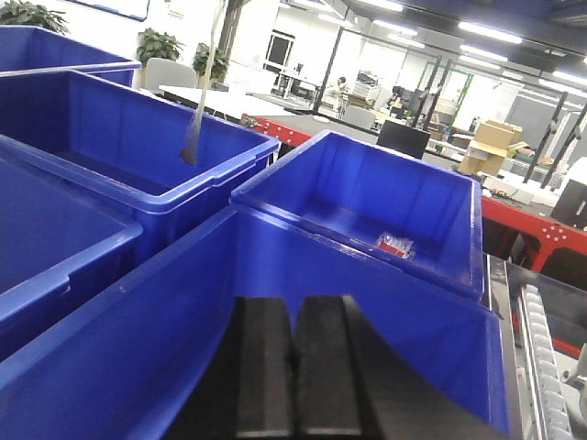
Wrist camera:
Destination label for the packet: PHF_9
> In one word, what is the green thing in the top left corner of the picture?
Plant
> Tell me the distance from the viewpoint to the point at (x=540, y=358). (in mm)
752 mm
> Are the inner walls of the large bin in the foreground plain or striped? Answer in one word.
Plain
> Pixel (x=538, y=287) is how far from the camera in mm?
978 mm
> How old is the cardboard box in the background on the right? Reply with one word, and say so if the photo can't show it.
Unknown
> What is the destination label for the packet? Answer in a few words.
PHF_9
